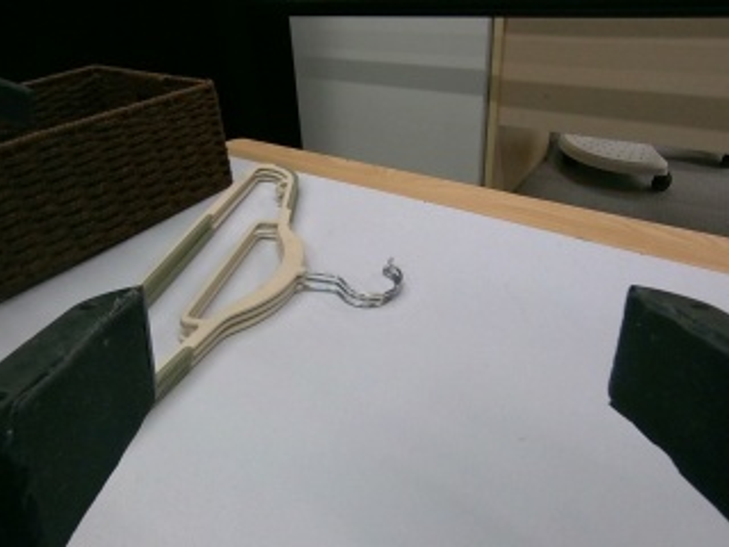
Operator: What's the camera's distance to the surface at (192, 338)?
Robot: Maybe 34.6 cm.
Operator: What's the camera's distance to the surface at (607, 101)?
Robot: Maybe 134.5 cm.
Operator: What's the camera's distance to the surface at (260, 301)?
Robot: Maybe 37.7 cm.
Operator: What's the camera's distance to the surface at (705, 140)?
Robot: Maybe 126.7 cm.
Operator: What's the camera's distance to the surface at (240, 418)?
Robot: Maybe 29.8 cm.
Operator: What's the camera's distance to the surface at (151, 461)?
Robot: Maybe 27.5 cm.
